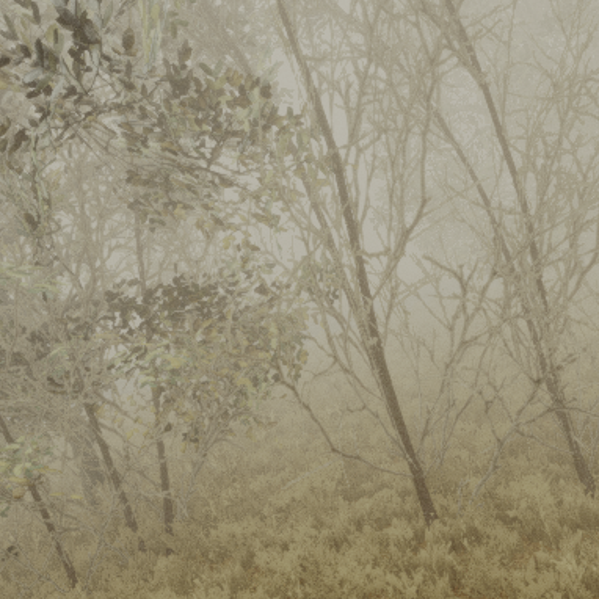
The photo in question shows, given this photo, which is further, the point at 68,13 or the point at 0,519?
the point at 0,519

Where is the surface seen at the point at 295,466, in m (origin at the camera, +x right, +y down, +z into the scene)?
(-0.07, 2.96, 8.52)

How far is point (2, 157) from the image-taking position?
644cm

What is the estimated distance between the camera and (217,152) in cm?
593

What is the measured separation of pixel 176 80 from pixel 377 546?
5.46m

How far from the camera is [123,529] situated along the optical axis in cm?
788

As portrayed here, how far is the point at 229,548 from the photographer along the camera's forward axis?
255 inches

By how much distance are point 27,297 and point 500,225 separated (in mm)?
6114

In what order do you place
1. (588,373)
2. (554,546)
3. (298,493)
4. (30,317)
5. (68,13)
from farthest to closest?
(588,373), (298,493), (30,317), (554,546), (68,13)

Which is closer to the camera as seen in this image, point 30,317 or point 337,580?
point 337,580

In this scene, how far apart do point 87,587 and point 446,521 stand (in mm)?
4841

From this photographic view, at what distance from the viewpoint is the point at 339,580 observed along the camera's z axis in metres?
5.13

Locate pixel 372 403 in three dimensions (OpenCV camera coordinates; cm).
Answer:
(159, 233, 1077)

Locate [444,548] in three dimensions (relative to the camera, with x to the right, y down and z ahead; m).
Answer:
(1.63, 2.82, 5.38)

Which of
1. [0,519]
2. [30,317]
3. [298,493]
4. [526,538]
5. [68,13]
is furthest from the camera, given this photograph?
[0,519]

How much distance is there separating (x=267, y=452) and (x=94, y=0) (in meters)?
7.62

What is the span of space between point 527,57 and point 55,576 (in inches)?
657

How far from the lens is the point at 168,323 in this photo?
7.71 meters

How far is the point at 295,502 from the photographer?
23.3 feet

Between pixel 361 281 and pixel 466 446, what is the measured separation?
3.72 meters

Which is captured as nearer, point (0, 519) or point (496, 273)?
point (496, 273)

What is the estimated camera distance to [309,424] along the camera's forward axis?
11.4m

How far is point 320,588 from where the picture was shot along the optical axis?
4.95 m
